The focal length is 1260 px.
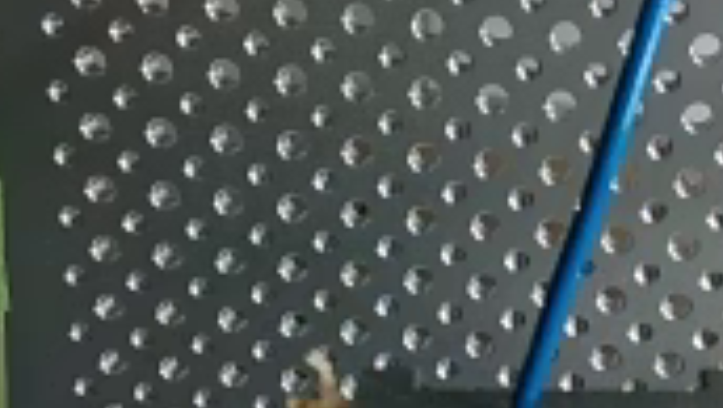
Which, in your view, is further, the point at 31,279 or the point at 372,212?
the point at 31,279

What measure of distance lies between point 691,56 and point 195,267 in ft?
0.550

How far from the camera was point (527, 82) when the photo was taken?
0.365 meters

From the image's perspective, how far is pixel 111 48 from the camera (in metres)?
0.390

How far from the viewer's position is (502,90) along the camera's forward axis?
0.368m

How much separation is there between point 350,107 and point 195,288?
81 millimetres

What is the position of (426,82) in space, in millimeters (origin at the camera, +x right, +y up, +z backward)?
(19, 36, -372)

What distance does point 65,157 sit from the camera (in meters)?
0.406

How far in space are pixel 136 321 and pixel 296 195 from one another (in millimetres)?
72

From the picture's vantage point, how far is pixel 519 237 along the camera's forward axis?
0.382 meters

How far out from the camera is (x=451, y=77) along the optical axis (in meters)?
0.370

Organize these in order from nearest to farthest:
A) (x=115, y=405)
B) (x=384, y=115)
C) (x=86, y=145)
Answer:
(x=384, y=115), (x=86, y=145), (x=115, y=405)

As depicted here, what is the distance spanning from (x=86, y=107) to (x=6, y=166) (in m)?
0.034

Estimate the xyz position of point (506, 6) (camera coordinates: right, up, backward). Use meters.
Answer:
(0.041, 0.056, -0.359)

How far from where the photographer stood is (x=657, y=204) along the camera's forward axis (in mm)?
369

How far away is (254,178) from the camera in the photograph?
39.5cm

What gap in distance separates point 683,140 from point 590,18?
45 mm

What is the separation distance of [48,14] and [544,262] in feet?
0.535

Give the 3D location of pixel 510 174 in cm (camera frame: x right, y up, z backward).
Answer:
(4.4, 0.9, -37.5)

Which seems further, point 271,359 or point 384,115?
point 271,359

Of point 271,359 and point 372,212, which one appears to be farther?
point 271,359

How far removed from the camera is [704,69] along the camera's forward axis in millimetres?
352

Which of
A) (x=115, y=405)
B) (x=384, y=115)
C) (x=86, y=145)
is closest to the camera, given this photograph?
(x=384, y=115)
